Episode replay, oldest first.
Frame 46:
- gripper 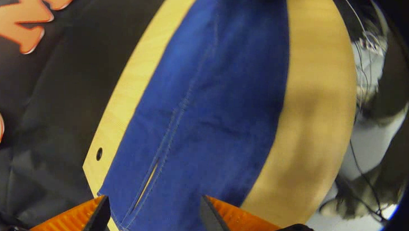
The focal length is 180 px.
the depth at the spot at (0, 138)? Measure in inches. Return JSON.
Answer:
{"result_in": 11.5}
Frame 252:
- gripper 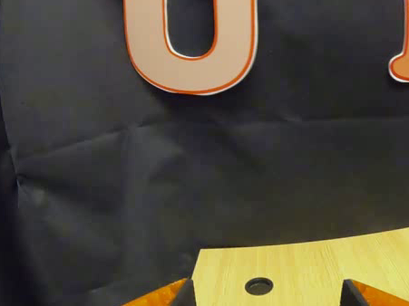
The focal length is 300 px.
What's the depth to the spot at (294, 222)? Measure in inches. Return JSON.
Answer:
{"result_in": 23.4}
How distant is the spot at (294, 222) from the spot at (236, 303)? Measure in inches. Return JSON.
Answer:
{"result_in": 9.4}
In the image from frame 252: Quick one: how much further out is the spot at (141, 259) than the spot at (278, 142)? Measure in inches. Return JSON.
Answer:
{"result_in": 4.6}
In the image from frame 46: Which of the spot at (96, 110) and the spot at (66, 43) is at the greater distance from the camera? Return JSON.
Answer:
{"result": "spot at (96, 110)"}
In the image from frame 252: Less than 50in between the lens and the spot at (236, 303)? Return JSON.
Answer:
{"result": true}
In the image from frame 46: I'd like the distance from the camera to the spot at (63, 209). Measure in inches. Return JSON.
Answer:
{"result_in": 18.7}
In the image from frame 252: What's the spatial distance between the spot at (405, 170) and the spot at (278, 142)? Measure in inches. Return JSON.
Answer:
{"result_in": 11.0}
